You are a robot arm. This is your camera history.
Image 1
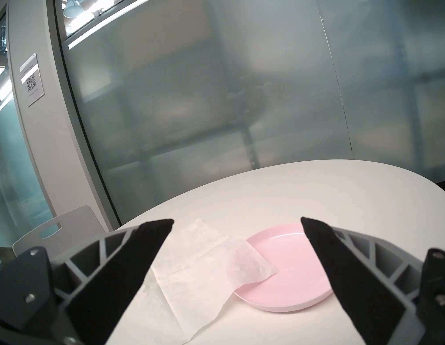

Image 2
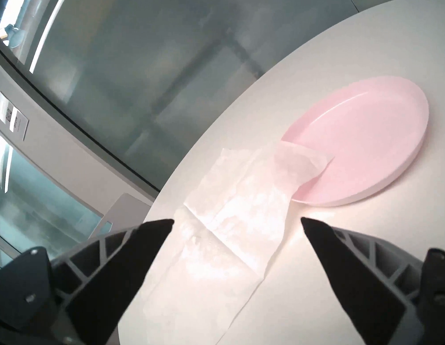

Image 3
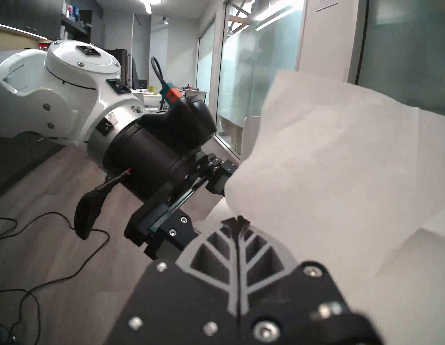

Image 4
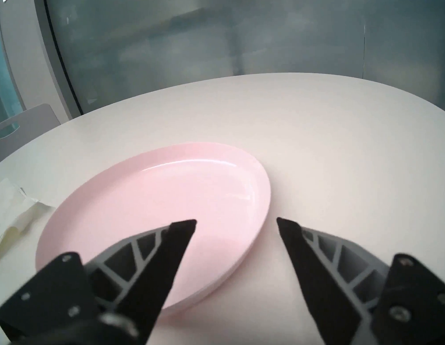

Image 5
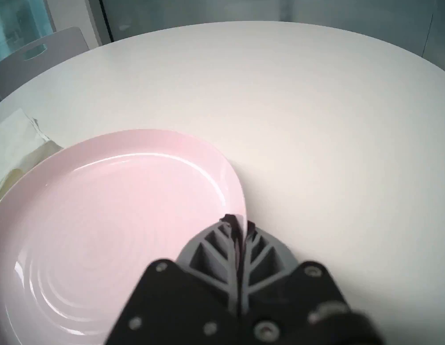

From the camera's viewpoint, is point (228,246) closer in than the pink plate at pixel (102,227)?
Yes

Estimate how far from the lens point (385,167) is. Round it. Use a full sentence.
Point (385,167) lies at roughly 6 in from the camera.

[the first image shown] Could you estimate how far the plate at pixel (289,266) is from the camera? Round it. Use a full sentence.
In camera coordinates, the plate at pixel (289,266) has a depth of 12 in.

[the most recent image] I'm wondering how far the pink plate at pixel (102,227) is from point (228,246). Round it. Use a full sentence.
The vector from point (228,246) to the pink plate at pixel (102,227) has a length of 4 in.

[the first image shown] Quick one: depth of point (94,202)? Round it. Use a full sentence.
The estimated depth of point (94,202) from the camera is 51 in.

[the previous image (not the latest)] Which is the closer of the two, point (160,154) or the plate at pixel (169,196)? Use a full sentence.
Between point (160,154) and the plate at pixel (169,196), the one more in the foreground is the plate at pixel (169,196).

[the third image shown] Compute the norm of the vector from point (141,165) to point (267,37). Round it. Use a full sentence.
The 3D distance between point (141,165) and point (267,37) comes to 94 in.

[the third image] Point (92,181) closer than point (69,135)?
No

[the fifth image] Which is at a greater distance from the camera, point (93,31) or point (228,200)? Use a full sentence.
Of point (93,31) and point (228,200), the one sitting further away is point (93,31).

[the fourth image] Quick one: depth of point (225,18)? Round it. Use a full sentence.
The camera depth at point (225,18) is 27 in.

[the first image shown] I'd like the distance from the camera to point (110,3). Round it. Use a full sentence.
The distance between the lens and point (110,3) is 40 in.

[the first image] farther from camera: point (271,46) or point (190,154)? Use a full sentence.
Comparing point (190,154) and point (271,46), the more distant object is point (190,154).

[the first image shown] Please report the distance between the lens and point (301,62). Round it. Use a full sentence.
Point (301,62) lies at roughly 33 in from the camera.

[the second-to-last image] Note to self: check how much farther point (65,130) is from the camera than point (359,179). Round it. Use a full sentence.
Relative to point (359,179), point (65,130) is further back by 14 in.

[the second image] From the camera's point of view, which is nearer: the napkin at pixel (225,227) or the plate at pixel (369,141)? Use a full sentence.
Checking the napkin at pixel (225,227) against the plate at pixel (369,141), the one with less depth is the plate.

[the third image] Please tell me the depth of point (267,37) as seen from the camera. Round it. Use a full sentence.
Looking through the camera, point (267,37) is about 81 in away.

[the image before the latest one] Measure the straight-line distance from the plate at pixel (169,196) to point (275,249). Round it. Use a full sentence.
A string stretched from the plate at pixel (169,196) to point (275,249) would measure 4 in.

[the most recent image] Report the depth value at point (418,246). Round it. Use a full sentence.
Point (418,246) lies at roughly 4 in from the camera.

